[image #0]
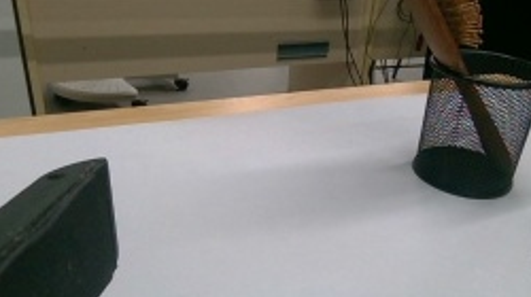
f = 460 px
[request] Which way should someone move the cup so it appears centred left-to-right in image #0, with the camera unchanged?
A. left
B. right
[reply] A
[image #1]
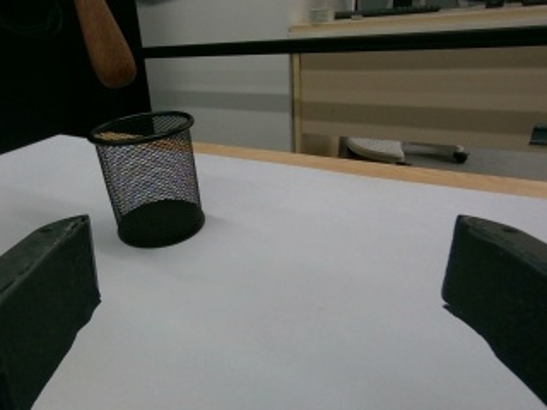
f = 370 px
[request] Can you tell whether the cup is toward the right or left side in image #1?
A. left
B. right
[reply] A
